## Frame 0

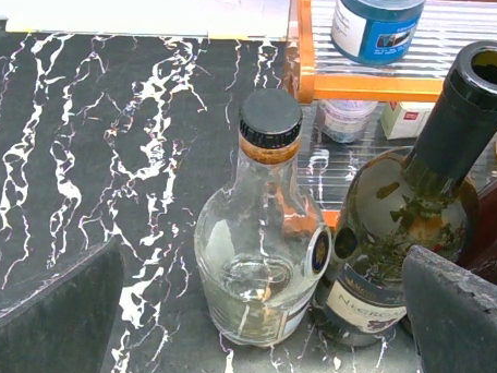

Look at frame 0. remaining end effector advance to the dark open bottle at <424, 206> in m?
0.068

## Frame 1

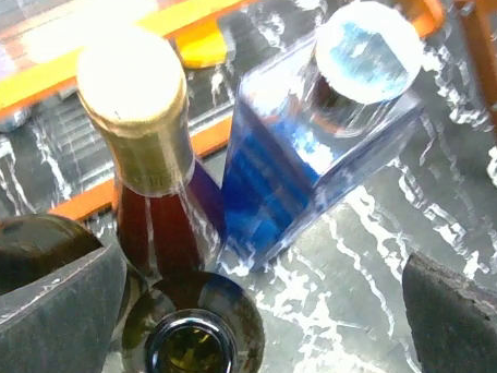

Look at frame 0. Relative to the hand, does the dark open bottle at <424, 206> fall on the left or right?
right

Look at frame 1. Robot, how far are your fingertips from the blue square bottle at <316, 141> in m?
0.049

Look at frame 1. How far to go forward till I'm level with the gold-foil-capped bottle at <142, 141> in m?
0.014

